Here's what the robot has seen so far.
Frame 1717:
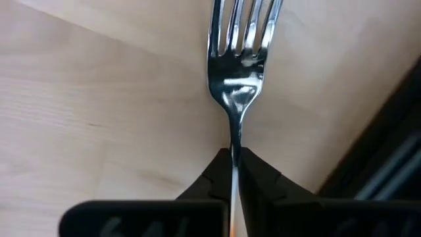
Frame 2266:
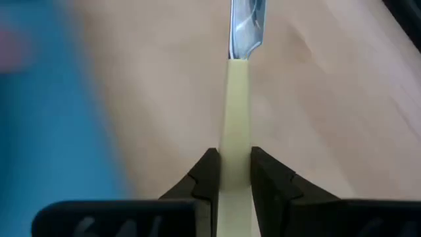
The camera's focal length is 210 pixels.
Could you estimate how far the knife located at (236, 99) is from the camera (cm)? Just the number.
10.6
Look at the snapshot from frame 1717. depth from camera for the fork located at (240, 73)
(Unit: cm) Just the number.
9.1
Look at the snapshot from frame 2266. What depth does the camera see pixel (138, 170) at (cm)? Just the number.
21.8
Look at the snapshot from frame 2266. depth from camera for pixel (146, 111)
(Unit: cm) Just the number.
22.6
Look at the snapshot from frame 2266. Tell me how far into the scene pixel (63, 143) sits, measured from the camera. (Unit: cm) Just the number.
21.9
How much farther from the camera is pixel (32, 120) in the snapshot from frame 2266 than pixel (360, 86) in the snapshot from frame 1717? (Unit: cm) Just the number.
11.9
